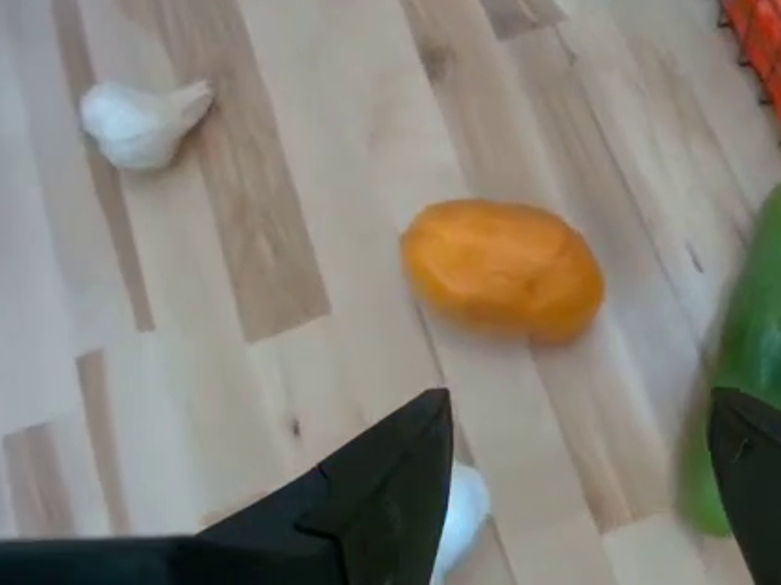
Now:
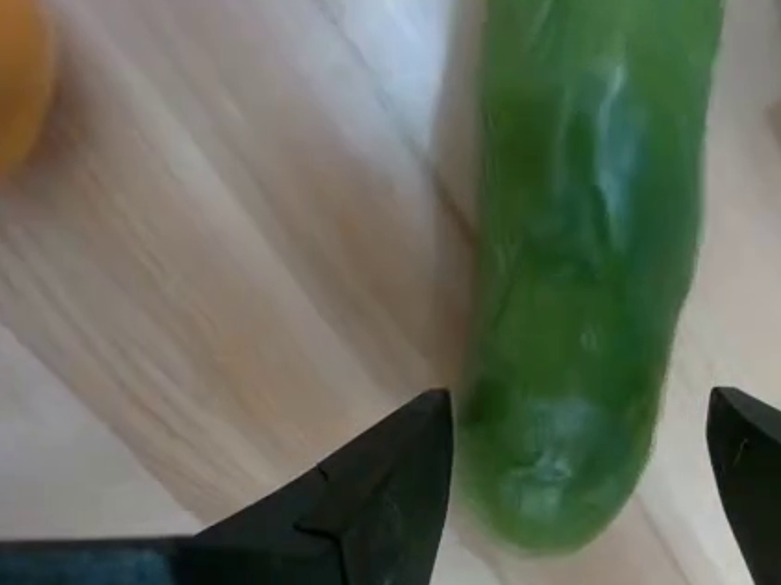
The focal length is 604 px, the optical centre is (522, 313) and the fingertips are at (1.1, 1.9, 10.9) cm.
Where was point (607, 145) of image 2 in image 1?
[766, 346]
